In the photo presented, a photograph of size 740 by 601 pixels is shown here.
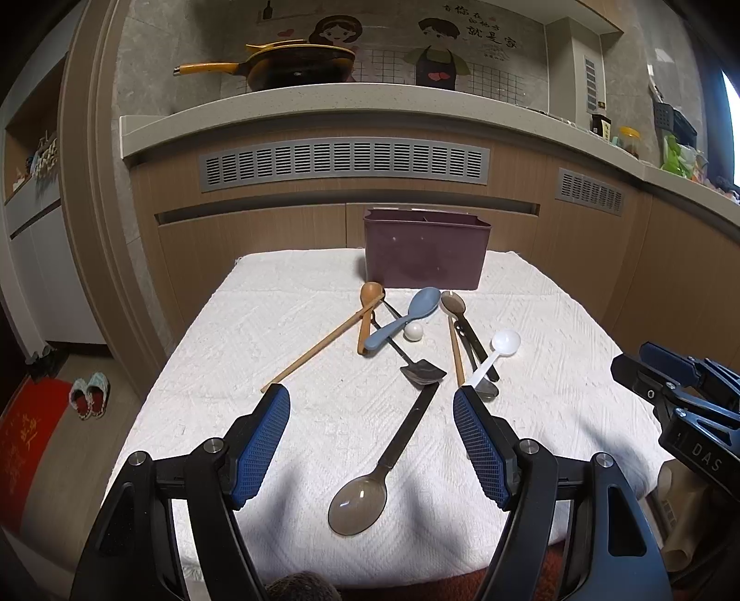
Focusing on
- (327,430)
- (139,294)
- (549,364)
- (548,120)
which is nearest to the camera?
(327,430)

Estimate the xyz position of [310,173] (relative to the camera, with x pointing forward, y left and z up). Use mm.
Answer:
(493, 116, 267)

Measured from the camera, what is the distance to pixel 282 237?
55.7cm

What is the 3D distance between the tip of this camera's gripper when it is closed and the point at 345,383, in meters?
0.144

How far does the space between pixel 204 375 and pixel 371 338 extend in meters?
0.187

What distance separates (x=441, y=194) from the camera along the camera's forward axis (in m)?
0.540

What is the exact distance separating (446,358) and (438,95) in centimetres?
46.3

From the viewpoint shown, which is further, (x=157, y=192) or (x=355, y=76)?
(x=355, y=76)

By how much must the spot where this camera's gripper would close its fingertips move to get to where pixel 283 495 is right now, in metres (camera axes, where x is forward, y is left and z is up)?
(0.037, 0.063, -0.097)

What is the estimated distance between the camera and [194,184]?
470 mm

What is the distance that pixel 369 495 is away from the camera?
163mm

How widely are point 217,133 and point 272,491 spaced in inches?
23.41

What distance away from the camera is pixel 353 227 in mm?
561

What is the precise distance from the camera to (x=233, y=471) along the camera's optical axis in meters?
0.064

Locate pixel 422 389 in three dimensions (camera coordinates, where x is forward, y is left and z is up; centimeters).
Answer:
(25.9, -4.9, -7.3)

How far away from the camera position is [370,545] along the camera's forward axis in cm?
13.9

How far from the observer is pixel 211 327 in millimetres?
338

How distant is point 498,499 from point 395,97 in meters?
0.556

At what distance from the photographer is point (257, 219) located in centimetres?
53.1

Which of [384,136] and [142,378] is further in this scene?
[142,378]

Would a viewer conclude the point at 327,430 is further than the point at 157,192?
No

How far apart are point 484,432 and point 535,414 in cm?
19.7

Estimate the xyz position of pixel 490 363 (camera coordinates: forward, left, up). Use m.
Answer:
(0.273, -0.123, -0.052)

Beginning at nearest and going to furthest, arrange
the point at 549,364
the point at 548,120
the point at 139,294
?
the point at 549,364 → the point at 548,120 → the point at 139,294

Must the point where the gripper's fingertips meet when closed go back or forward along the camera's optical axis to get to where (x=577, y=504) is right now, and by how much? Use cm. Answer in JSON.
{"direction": "back", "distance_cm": 7.7}

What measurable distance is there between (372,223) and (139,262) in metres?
0.572

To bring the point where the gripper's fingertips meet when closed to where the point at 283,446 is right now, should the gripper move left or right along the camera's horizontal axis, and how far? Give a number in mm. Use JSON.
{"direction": "left", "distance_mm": 70}
